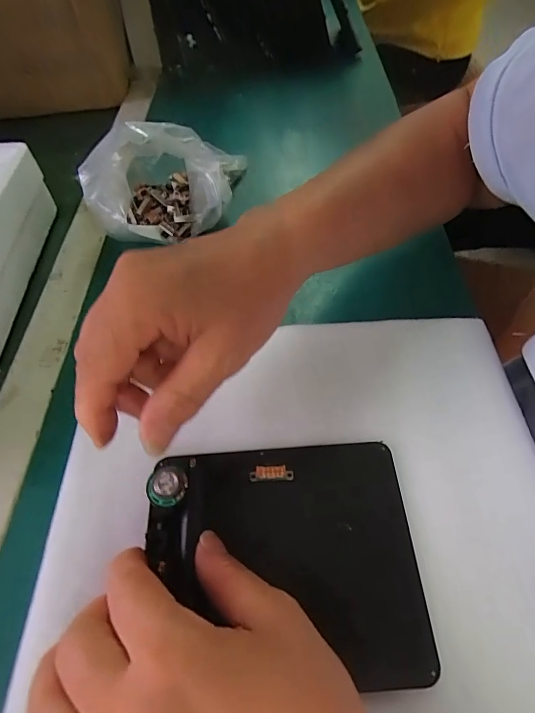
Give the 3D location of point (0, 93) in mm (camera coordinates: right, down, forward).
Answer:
(-329, -325, 526)

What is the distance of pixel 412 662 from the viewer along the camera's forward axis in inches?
7.31

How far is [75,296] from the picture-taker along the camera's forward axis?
0.348 meters

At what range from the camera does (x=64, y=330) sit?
32.3 cm

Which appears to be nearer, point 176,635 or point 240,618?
point 176,635

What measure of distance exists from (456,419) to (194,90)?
59.9 centimetres

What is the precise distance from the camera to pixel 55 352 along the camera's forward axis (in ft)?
1.022

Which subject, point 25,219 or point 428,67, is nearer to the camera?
point 25,219

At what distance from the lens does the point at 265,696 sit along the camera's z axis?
13.4cm

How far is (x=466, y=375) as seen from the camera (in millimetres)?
276

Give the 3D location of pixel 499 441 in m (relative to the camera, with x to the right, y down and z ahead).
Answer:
(0.138, 0.050, 0.249)

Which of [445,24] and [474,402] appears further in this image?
[445,24]

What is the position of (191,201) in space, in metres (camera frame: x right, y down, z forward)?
(-0.065, -0.133, 0.363)

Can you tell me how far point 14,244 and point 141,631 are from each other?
319mm

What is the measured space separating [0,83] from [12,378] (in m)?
0.429

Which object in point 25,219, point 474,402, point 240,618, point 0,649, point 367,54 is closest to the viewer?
point 240,618

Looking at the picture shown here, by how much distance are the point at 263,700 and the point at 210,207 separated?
32.6 cm

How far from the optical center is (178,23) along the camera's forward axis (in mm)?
554

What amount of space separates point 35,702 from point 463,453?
0.230m

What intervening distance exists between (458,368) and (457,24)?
3.371 feet

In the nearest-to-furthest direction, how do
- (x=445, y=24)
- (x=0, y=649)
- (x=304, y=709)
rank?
(x=304, y=709)
(x=0, y=649)
(x=445, y=24)

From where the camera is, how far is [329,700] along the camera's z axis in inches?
5.58

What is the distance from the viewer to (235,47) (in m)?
0.589
